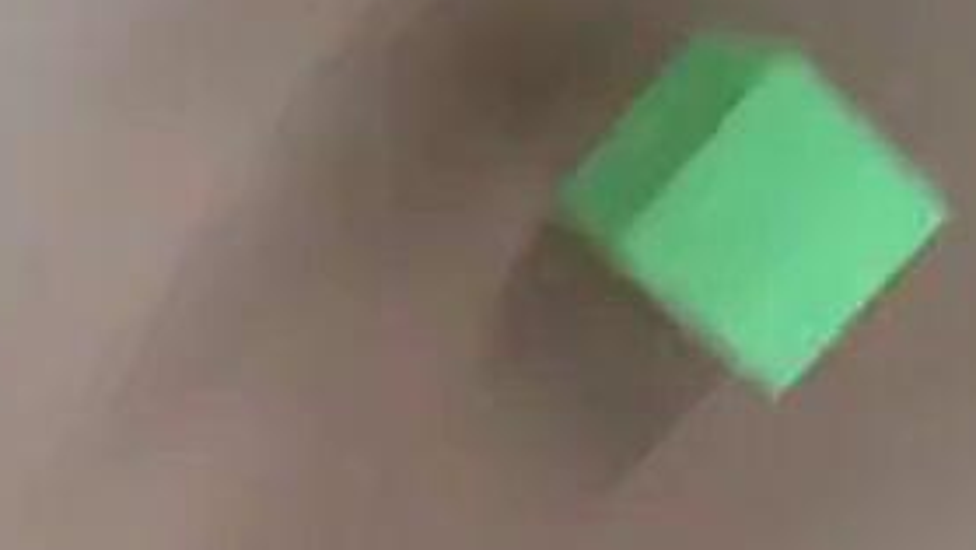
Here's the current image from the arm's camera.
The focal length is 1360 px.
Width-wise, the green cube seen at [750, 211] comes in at 3.1 in.
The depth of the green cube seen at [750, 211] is 12.5 in.
